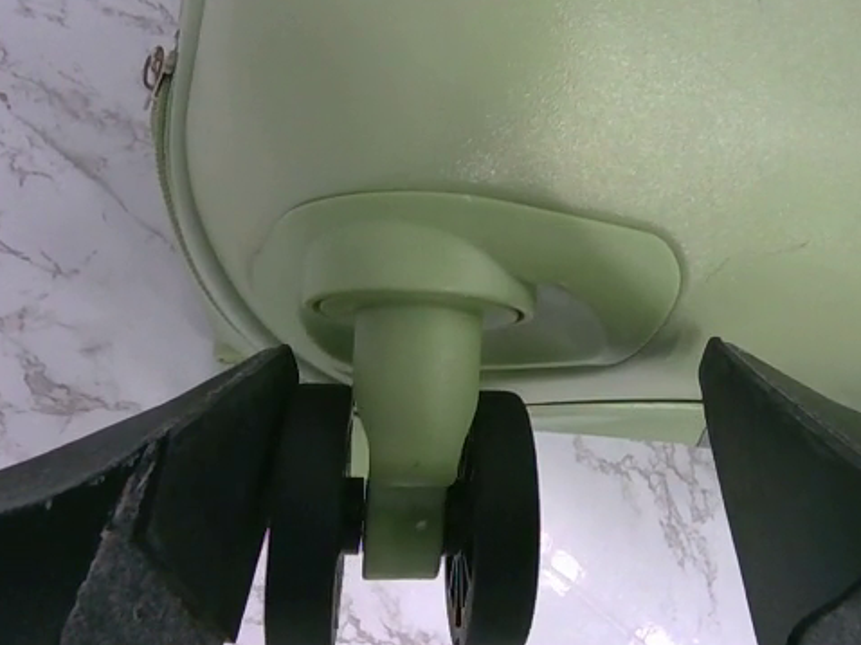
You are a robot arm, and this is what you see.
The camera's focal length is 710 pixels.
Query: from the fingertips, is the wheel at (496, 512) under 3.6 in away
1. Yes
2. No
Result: 1
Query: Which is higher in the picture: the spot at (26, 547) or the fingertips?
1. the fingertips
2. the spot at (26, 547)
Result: 1
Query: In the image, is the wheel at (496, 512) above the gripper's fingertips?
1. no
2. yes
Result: 1
